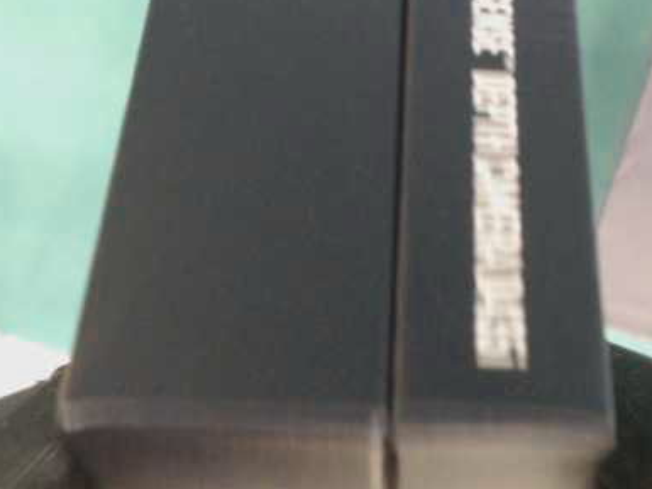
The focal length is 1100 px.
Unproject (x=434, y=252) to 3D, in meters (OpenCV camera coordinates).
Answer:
(0.011, 0.001, 0.110)

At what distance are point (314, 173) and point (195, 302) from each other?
0.064 ft

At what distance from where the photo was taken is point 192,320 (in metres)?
0.106

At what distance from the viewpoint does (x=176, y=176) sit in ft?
0.382

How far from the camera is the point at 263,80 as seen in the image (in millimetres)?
124

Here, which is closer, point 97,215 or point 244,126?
point 244,126

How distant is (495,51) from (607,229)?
220 mm

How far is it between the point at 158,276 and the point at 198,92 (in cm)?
2.5

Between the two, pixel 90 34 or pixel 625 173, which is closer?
pixel 625 173

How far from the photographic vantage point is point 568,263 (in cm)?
11.0

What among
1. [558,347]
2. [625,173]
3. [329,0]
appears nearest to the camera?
[558,347]

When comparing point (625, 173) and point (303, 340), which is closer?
point (303, 340)

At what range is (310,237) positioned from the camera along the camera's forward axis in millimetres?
112

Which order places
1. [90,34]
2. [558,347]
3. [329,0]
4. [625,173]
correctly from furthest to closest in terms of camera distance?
[90,34]
[625,173]
[329,0]
[558,347]

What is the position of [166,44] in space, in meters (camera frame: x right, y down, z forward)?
(-0.018, -0.023, 0.128)

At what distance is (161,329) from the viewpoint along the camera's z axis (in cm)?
10.6

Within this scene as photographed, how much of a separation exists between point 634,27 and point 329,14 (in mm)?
291

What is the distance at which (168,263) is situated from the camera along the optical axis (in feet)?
0.361

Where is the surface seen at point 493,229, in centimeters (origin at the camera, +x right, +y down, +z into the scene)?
(1.7, -0.2, 11.2)

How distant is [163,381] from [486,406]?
0.099 feet

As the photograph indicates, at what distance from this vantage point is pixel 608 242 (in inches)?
13.28

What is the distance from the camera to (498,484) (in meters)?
0.106
